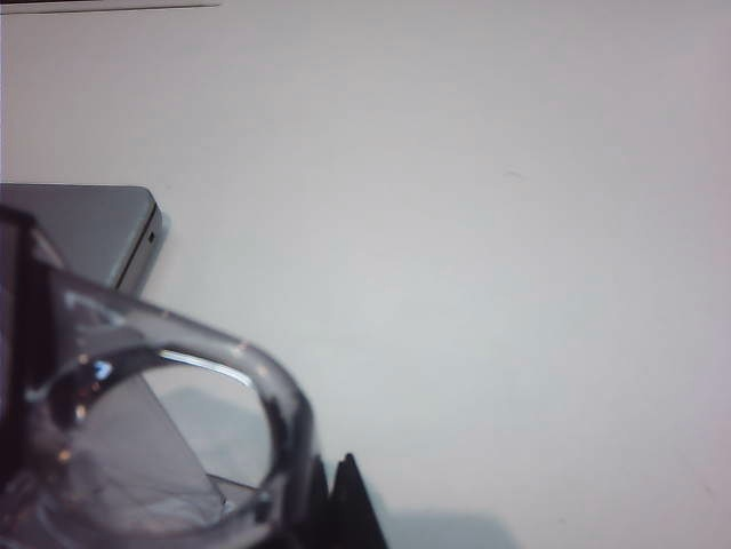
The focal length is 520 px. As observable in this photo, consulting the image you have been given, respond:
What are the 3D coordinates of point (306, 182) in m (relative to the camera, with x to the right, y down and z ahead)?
(-0.034, -0.047, 0.270)

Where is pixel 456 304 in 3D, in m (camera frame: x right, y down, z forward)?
(0.035, 0.013, 0.217)

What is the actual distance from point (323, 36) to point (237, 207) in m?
0.169

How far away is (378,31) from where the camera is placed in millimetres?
361

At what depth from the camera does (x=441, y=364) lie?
0.201 metres

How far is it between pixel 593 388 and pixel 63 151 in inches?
11.86

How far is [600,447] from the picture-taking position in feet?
0.584

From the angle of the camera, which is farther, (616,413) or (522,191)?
(522,191)

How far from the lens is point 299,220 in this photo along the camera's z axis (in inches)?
9.97

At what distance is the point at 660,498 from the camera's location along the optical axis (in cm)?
16.7

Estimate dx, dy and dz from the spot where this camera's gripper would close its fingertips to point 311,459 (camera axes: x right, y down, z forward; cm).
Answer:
(-1.2, 2.7, 8.5)

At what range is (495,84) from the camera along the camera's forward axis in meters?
0.314

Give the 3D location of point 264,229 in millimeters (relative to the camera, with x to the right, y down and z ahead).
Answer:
(-52, -21, 251)

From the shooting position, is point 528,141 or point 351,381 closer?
point 351,381

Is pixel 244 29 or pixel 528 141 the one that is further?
pixel 244 29

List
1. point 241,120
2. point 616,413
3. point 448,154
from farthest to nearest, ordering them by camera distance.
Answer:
point 241,120 → point 448,154 → point 616,413

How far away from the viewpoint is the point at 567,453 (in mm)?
178

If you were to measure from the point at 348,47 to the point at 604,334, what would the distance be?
25.2 centimetres

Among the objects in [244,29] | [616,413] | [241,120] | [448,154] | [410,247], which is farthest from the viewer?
[244,29]

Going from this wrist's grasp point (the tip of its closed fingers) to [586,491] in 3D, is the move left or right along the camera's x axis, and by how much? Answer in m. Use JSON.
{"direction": "right", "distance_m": 0.079}

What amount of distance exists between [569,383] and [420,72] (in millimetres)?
217

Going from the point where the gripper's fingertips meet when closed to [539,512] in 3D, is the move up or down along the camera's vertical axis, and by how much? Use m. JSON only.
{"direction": "down", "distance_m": 0.039}

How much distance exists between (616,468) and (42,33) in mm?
466

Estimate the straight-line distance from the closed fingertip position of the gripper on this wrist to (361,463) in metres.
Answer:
0.088

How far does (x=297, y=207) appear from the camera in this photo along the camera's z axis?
0.259 m

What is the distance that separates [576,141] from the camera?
0.908 ft

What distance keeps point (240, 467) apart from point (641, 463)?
136 mm
